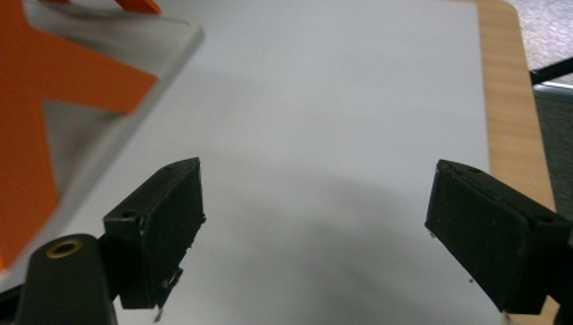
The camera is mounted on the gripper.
1. Is the spot at (376, 213) nearer than 290 millimetres to the camera or not?
yes
2. What's the distance from my viewpoint to the spot at (22, 39)? In mm, please. No need to be exact. Use a full sentence.
Along the camera's viewing axis, the spot at (22, 39) is 130 millimetres out.
3. Estimate the distance from the camera to the spot at (418, 280). In mm, please. No need to be exact. Use a full sentence.
The distance from the camera to the spot at (418, 280) comes out to 145 millimetres.
4. How far into the scene is the spot at (97, 49), counting from the camera? In mm, please. No need to be exact. Tell me briefly.
The depth of the spot at (97, 49) is 247 millimetres.
5. From this vantage point, how far off is the spot at (23, 84)? In mm, please. No need to be exact. Use a full sentence.
The spot at (23, 84) has a depth from the camera of 135 millimetres.
6. Depth to the spot at (184, 233), please. In mm, please. No need to be exact. Use a full sentence.
Along the camera's viewing axis, the spot at (184, 233) is 85 millimetres out.
